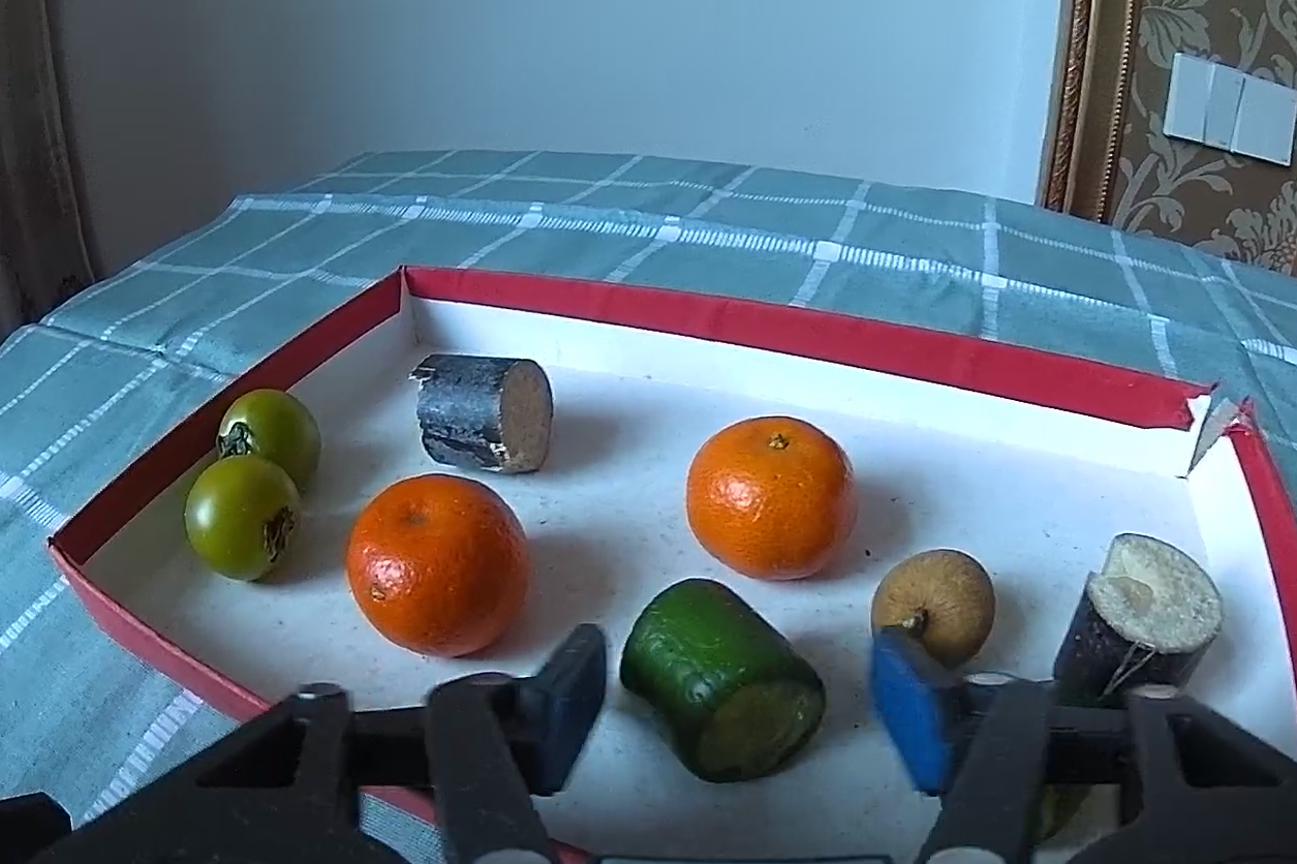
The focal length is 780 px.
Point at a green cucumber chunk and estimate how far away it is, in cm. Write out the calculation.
Location: (739, 704)
Edge pixels: (669, 732), (773, 628)
Apparent size = √((773 − 669)² + (732 − 628)²) = 147 px
Actual size ≈ 2.9 cm
Depth = focal length × actual size ÷ apparent size = 780 × 2.9 ÷ 147 = 15.4 cm
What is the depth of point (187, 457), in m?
0.20
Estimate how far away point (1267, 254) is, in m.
0.71
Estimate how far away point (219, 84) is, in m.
0.70
